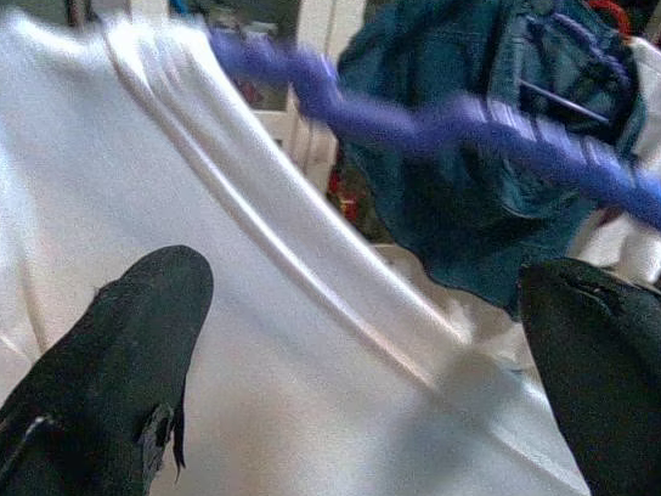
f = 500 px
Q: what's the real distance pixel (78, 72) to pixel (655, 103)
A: The distance is about 64.0 cm.
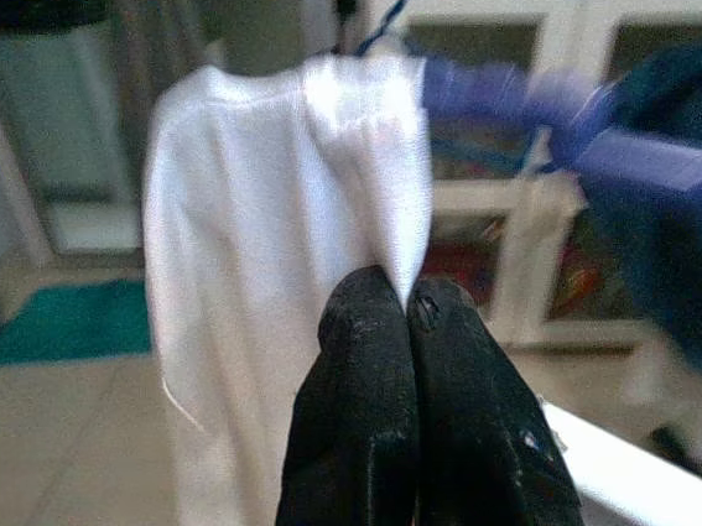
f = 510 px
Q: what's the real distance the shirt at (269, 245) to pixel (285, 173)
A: The distance is about 1.7 cm.
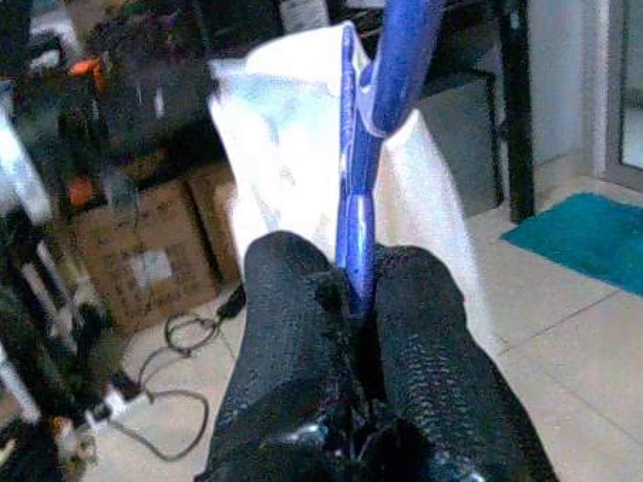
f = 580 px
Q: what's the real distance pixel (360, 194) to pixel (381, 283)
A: The distance is about 1.7 cm.
